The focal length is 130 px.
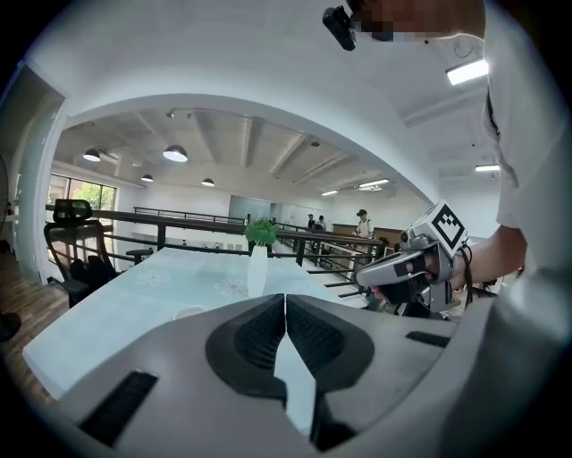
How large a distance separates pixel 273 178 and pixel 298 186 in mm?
1101

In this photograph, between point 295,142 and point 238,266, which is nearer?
point 238,266

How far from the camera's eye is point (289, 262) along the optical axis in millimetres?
1041

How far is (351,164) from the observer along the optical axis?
13.440 feet

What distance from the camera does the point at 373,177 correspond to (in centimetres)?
429.2

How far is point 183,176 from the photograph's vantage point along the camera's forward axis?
4533mm

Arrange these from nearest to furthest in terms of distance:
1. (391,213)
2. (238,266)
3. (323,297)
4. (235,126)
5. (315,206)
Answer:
(323,297) → (238,266) → (235,126) → (391,213) → (315,206)

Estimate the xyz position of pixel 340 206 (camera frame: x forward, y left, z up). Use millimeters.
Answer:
(6047, -2547, 1057)

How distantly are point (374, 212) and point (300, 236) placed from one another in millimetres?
5106

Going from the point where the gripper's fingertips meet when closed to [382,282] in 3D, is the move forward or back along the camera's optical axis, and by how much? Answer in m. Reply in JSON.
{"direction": "forward", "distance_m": 0.064}

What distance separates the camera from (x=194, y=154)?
4.336 m

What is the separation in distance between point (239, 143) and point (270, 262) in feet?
15.182

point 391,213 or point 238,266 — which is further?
point 391,213

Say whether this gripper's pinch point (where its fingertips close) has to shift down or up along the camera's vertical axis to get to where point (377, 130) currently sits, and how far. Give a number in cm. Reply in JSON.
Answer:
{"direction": "up", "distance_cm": 150.9}

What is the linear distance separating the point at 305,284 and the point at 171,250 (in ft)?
3.059

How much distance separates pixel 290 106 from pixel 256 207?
455.3 centimetres

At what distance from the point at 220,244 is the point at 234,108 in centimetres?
503.4

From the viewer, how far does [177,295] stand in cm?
38.7

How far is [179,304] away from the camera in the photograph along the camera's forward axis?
0.347 meters

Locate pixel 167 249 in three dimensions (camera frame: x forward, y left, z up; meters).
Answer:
(0.789, 0.860, -0.150)

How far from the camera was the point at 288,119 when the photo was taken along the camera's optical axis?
1.178m

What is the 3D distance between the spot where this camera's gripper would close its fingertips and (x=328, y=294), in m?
0.605

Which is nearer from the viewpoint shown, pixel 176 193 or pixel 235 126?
pixel 235 126

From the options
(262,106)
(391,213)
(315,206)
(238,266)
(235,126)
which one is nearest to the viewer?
(238,266)

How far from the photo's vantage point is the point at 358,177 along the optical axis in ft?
15.522

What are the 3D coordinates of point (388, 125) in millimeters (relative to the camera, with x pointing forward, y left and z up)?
(1581, -1694, 1707)

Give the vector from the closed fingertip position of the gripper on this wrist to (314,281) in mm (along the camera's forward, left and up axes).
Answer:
(644, -158, -258)
